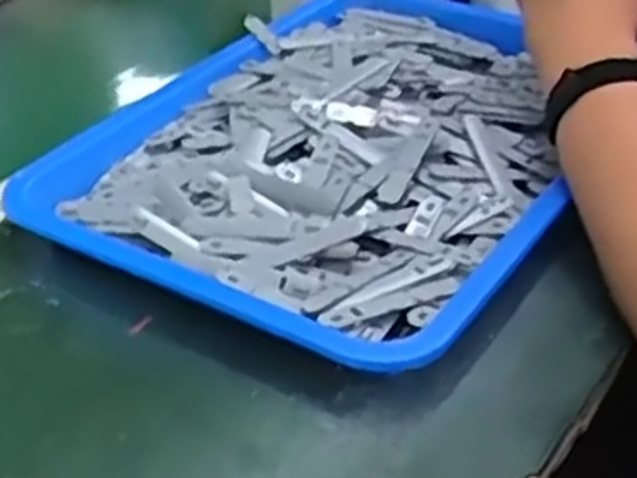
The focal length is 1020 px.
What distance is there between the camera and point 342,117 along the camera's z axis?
725mm

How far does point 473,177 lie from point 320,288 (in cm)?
16.0

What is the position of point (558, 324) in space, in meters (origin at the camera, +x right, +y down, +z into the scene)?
(0.141, 0.050, 0.607)

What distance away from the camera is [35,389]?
570mm

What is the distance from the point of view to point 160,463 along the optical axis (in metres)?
0.524

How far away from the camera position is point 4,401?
56.1cm

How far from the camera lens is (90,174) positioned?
0.723 metres

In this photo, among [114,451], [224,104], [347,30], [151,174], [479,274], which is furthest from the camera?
[347,30]

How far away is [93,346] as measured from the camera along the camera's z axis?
60.4cm

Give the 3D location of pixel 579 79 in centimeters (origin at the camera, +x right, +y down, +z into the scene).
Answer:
(16.4, -10.0, 65.5)

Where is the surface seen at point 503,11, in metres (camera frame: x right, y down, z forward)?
(0.164, -0.201, 0.923)

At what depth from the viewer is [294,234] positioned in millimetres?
622

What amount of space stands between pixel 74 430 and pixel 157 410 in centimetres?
4.6

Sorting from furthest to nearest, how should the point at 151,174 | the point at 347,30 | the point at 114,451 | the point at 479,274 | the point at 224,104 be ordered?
1. the point at 347,30
2. the point at 224,104
3. the point at 151,174
4. the point at 479,274
5. the point at 114,451

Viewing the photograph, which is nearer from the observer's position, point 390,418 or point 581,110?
point 390,418

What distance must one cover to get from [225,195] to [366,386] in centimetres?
16.5

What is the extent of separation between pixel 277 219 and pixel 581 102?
20.2cm

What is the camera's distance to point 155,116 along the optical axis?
78.3 centimetres

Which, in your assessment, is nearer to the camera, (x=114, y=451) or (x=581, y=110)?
(x=114, y=451)

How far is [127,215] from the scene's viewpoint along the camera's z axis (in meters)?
0.654

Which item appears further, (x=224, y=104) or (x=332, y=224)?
(x=224, y=104)

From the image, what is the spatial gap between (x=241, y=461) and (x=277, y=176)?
216 mm

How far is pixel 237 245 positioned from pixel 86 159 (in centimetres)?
17.5
